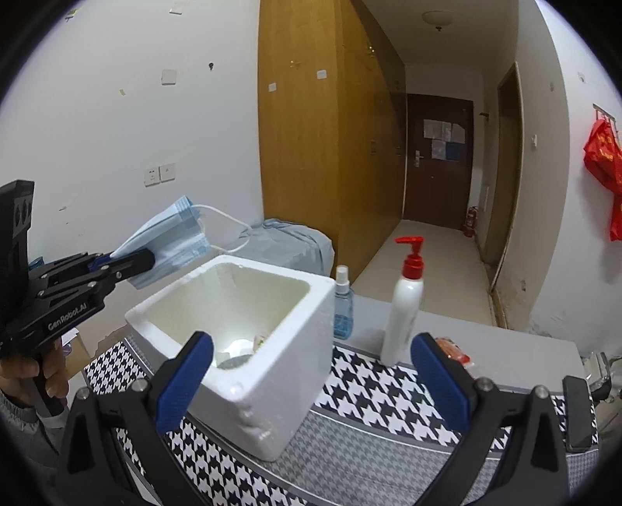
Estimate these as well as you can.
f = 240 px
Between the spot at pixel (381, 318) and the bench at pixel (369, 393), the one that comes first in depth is the bench at pixel (369, 393).
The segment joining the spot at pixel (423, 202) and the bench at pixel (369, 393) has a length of 3.69 metres.
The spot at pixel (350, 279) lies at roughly 1.88 metres from the camera.
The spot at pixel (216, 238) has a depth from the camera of 1.37 metres.
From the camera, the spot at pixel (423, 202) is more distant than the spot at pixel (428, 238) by 0.48 metres.
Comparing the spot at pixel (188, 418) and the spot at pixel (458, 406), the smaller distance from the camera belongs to the spot at pixel (458, 406).
